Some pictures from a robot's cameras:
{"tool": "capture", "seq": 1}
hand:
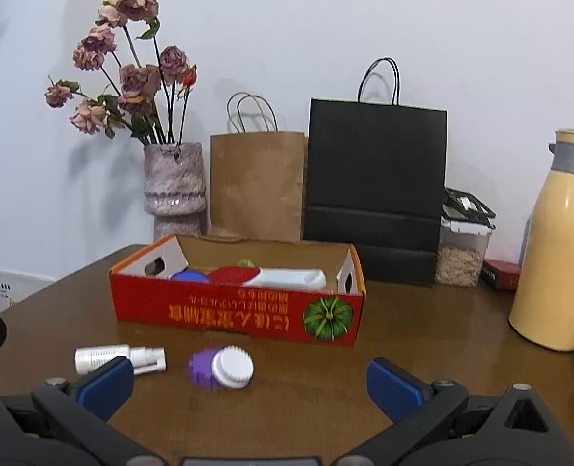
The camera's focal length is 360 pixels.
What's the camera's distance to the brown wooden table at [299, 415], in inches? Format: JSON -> {"estimate_in": 12}
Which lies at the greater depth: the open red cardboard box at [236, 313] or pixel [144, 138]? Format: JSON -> {"estimate": "pixel [144, 138]"}
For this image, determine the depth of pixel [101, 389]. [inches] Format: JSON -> {"estimate_in": 4}
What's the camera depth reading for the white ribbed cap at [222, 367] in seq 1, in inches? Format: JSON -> {"estimate_in": 12}
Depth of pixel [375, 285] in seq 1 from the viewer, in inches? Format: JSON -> {"estimate_in": 25}
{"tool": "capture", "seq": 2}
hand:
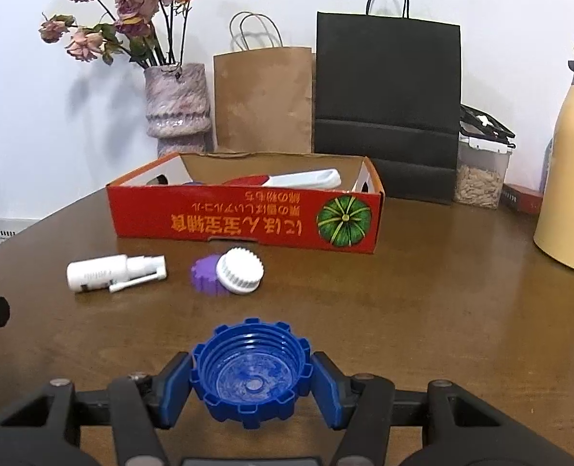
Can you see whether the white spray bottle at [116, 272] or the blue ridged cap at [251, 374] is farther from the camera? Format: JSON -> {"estimate": "white spray bottle"}
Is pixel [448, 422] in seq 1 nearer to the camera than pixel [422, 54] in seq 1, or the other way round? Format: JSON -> {"estimate": "pixel [448, 422] in seq 1"}
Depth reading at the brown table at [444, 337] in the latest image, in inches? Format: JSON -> {"estimate_in": 10}
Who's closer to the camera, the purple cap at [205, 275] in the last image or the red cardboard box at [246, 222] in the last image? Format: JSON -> {"estimate": "purple cap"}
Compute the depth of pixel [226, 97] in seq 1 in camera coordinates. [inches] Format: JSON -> {"estimate_in": 29}
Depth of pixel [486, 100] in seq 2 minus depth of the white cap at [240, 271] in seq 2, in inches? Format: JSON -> {"estimate_in": 12}
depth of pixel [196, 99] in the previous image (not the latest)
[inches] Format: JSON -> {"estimate_in": 30}
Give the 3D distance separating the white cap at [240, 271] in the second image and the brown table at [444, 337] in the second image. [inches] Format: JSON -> {"estimate_in": 7}
